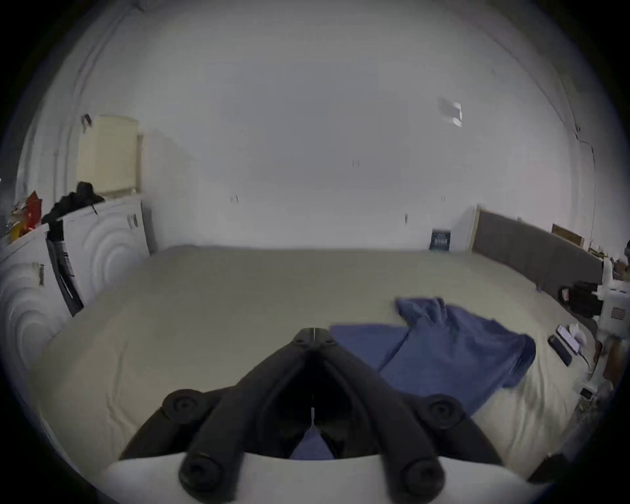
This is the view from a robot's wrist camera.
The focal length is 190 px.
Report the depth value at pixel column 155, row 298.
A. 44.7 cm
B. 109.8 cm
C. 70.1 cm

A.

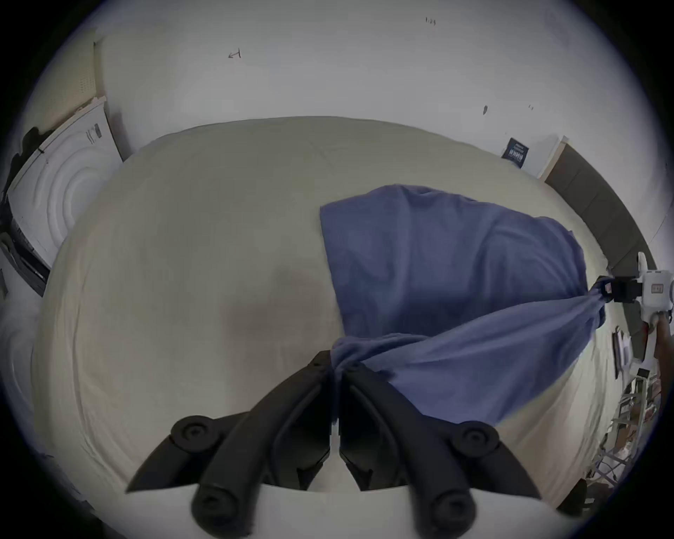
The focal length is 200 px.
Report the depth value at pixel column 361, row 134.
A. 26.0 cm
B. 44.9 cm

B.

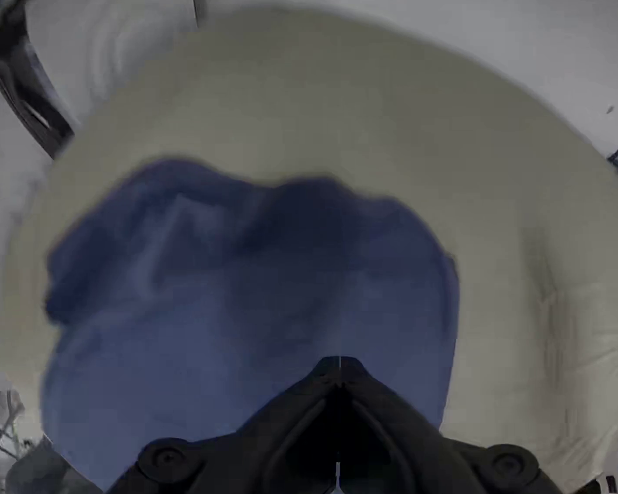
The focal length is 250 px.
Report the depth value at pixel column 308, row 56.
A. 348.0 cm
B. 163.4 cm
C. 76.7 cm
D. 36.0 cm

D.

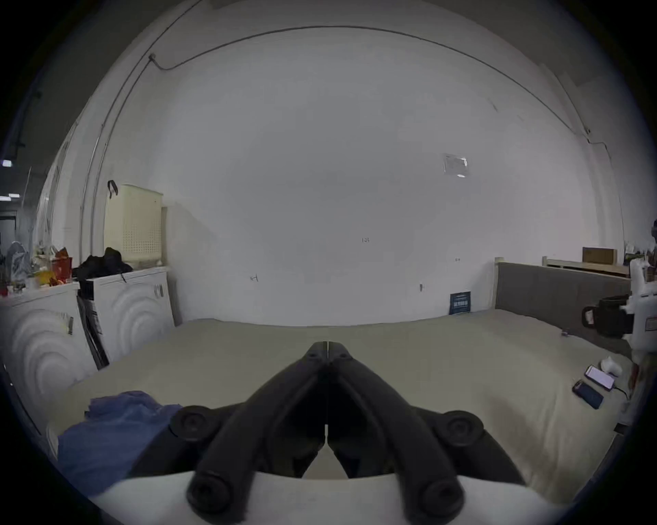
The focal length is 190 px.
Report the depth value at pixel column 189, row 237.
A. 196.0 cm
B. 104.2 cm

B.

